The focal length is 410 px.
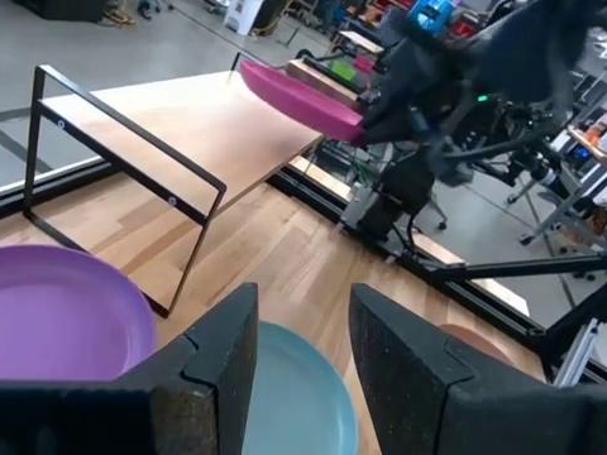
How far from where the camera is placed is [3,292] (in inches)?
13.71

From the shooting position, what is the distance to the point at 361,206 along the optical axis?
0.756 m

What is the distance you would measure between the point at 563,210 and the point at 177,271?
13.102 feet

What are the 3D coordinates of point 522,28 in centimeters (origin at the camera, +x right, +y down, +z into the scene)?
(15.6, -14.2, 30.4)

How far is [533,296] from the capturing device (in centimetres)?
274.6

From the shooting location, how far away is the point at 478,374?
0.207 ft

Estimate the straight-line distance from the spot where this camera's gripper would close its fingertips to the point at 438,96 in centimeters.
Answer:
33.6

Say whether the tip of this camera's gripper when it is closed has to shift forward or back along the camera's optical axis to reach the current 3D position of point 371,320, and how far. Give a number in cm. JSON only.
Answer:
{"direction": "back", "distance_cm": 2.2}

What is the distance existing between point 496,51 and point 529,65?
28 millimetres

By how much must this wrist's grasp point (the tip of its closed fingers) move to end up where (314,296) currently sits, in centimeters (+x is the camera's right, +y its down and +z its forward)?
(1.2, 7.6, 46.5)

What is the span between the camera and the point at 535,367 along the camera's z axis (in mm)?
716

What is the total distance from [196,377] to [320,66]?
1.957 meters

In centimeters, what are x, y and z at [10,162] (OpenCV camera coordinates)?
(-124.4, -27.7, 164.0)

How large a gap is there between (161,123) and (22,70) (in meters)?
2.428

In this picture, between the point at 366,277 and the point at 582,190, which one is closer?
the point at 366,277

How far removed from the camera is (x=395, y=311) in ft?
0.290

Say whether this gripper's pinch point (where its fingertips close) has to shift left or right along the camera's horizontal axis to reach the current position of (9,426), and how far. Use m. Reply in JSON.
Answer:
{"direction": "left", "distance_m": 0.027}

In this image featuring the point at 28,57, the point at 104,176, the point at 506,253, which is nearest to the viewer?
the point at 104,176

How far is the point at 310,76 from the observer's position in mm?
1720

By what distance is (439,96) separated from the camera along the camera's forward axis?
38.9 cm

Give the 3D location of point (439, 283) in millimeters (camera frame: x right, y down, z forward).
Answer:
(244, 102, 762)

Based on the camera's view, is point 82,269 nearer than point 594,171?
Yes

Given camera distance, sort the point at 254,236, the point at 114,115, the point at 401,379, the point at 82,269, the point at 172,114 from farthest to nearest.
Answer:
the point at 254,236 > the point at 172,114 > the point at 82,269 > the point at 114,115 > the point at 401,379

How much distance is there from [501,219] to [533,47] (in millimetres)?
3717

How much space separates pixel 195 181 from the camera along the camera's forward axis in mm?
377

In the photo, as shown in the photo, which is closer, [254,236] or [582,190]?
[254,236]

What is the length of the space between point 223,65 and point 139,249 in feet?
12.597
